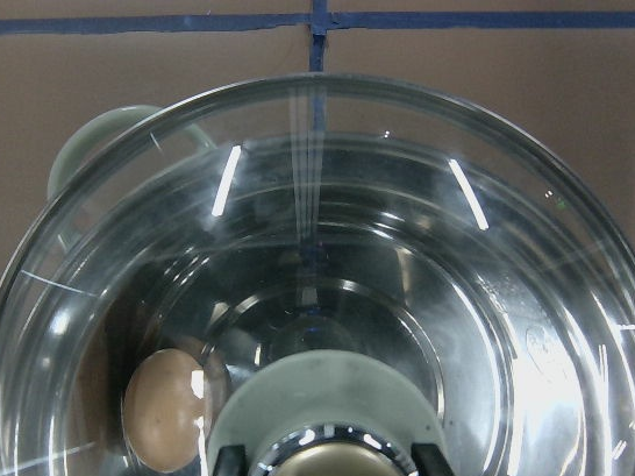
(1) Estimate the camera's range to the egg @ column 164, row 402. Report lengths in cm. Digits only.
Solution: 25.4
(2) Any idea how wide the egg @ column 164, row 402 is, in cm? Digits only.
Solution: 3.9
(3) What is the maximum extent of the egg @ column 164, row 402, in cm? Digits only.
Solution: 5.8
